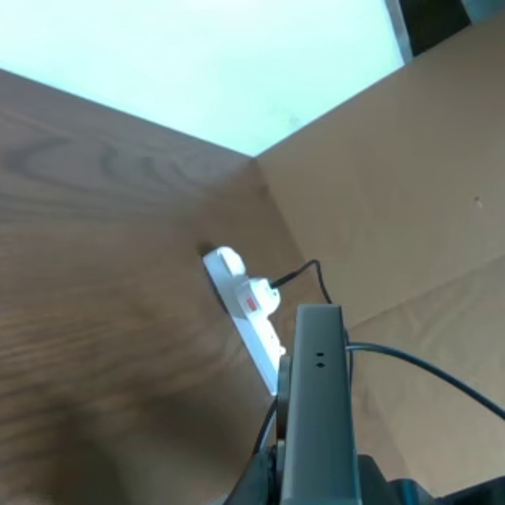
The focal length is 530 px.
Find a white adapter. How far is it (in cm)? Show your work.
Position in the image: (250, 299)
Edges: (237, 326), (280, 303)
Size in the image = sqrt((280 - 237)^2 + (326 - 303)^2) = 49 px
Actual size: about 6.5 cm
Distance = focal length * actual size / size in the image = 530 * 6.5 / 49 = 70.3 cm
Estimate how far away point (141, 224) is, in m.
0.605
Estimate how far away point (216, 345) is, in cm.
63.8
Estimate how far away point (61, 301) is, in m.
0.434
